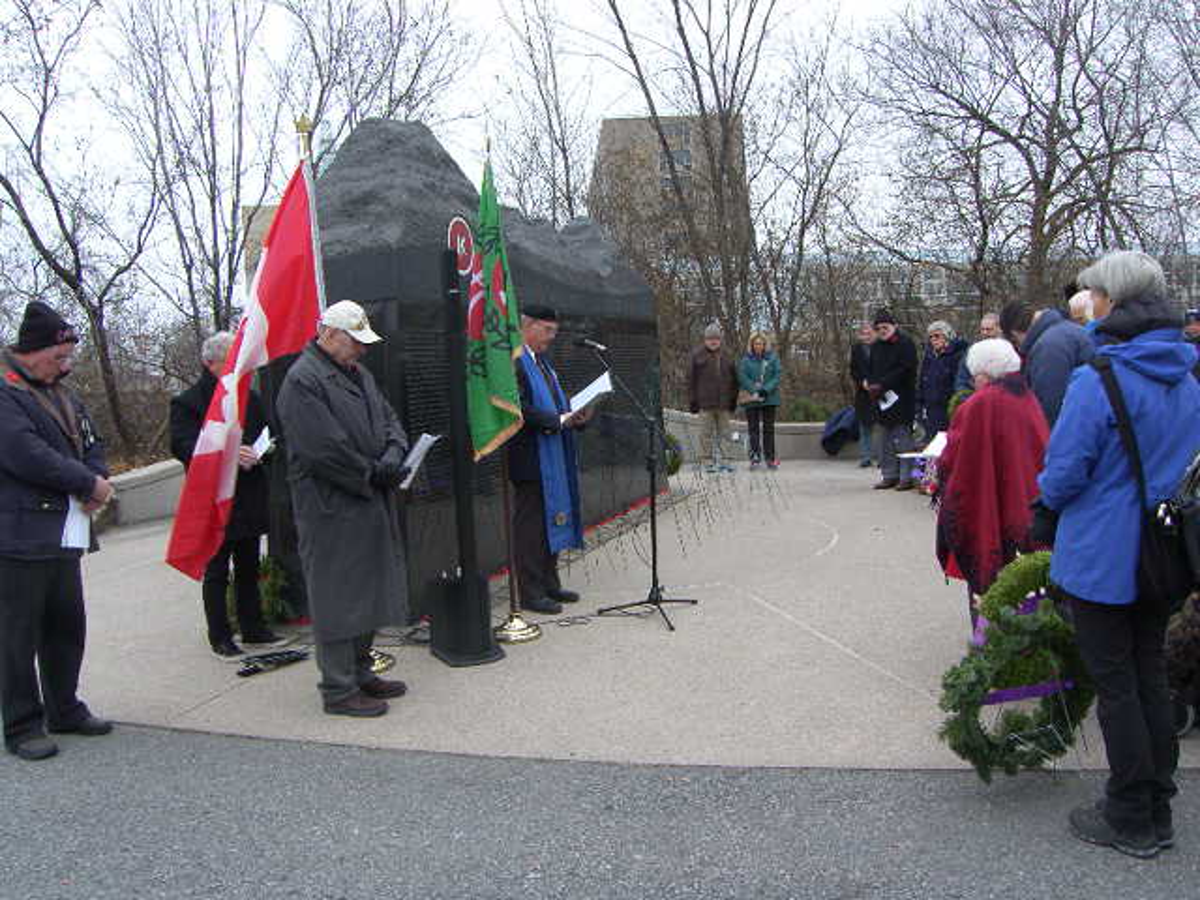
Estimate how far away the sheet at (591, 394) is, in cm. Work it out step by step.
Endpoints: (569, 406), (612, 380)
Actual size ≈ 27.5 cm
Size in the image = √((612 − 569)² + (406 − 380)²) = 50 px
Focal length ≈ 970 px
Depth = focal length × actual size / size in the image = 970 × 27.5 / 50 = 533.5 cm
